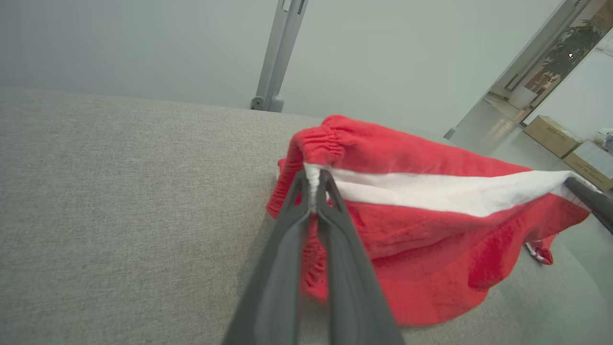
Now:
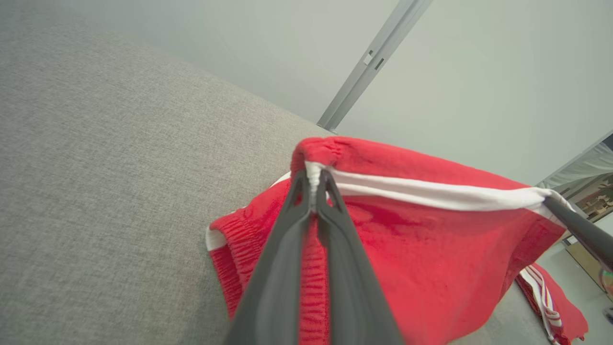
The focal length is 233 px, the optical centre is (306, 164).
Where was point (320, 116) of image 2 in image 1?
[256, 86]
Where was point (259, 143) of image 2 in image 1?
[163, 182]
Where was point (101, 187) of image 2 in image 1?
out of view
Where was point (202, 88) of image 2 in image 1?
[63, 130]
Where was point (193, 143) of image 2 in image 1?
[58, 231]
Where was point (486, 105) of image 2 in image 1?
[427, 21]
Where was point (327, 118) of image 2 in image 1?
[265, 86]
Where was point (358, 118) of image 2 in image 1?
[299, 75]
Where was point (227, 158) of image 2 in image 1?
[116, 231]
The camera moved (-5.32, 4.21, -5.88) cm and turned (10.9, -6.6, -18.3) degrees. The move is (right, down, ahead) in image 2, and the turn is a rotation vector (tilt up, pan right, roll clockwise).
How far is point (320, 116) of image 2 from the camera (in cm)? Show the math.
Same point in image 1: (256, 86)
Lens distortion: small
With the camera's turn undone = (256, 86) rotated by (-10.9, 6.6, 18.3) degrees = (303, 126)
Shift in x = 303 - 320 = -17 px
Pixels from centre = 303 - 306 = -3 px
Depth = (focal length * move right - pixels from centre * move ahead) / shift = (233 * (-5.32) - (-3) * (-5.88)) / (-17) = (-1239.56 - 17.64) / (-17) = -1257.2 / (-17) = 74.0 cm
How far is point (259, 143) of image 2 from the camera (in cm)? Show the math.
Same point in image 1: (163, 182)
Lens distortion: small
With the camera's turn undone = (163, 182) rotated by (-10.9, 6.6, 18.3) degrees = (190, 184)
Shift in x = 190 - 259 = -69 px
Pixels from centre = 190 - 306 = -116 px
Depth = (focal length * move right - pixels from centre * move ahead) / shift = (233 * (-5.32) - (-116) * (-5.88)) / (-69) = (-1239.56 - 682.08) / (-69) = -1921.64 / (-69) = 27.8 cm
